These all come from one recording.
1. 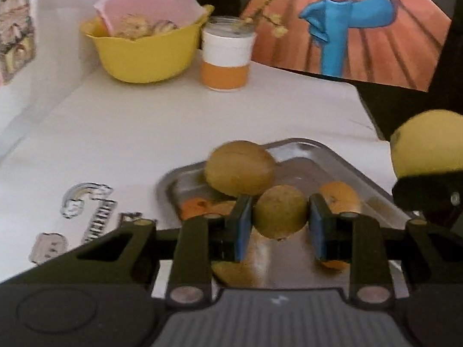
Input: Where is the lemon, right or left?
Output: right
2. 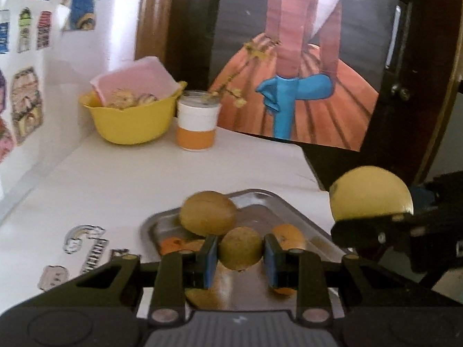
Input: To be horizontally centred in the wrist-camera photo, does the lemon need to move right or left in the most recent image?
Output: left
